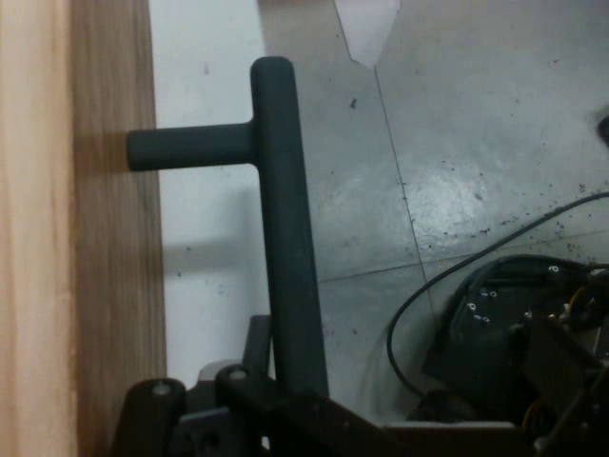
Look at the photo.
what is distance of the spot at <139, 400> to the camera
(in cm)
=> 11.6cm
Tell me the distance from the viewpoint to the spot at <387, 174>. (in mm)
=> 828mm
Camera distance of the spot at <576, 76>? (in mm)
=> 882mm
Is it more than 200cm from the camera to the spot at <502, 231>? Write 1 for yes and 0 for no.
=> 0
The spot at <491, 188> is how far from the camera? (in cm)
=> 83.2cm
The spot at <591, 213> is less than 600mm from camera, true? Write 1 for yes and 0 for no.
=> 0
